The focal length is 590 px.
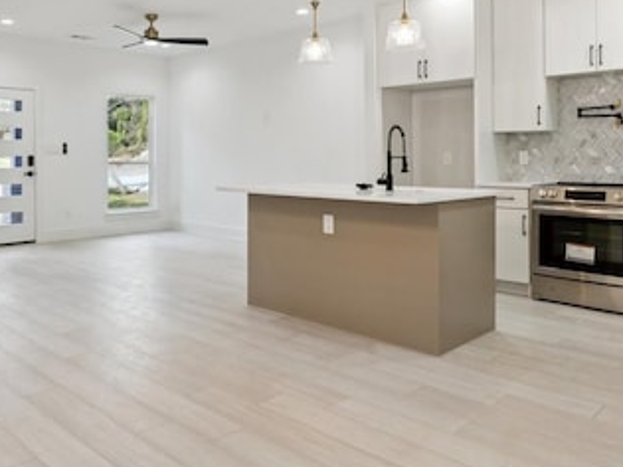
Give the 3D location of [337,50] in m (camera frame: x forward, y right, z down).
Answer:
(7.35, 0.29, -2.31)

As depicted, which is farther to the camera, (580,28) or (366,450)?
(580,28)

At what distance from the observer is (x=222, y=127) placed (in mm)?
8814

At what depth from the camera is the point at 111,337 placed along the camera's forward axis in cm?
390

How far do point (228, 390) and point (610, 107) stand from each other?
4.17 meters

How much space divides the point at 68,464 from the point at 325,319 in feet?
7.52

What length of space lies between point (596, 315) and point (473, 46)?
2.49m

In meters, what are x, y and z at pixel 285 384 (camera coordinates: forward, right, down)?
(3.23, -0.16, 0.79)

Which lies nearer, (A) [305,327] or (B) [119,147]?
(A) [305,327]

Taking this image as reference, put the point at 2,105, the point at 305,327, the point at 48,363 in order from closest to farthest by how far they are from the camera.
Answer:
the point at 48,363 → the point at 305,327 → the point at 2,105

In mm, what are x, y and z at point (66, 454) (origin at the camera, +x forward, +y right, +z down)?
(2378, -1008, 894)

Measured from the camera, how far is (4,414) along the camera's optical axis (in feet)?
8.80

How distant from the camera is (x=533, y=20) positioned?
5.35 m

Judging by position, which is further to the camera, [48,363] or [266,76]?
[266,76]

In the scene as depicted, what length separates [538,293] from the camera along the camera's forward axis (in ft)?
17.5

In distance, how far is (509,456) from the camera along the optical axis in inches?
103

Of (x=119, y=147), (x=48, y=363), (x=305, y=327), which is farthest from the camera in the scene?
(x=119, y=147)

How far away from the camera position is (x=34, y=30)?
7174 mm

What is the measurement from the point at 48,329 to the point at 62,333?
0.16 meters

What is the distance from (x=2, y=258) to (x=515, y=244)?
5.58 m

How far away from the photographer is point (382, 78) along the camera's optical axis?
6.13 meters

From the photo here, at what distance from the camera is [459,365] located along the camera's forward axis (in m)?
3.66

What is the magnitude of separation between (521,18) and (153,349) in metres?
4.25
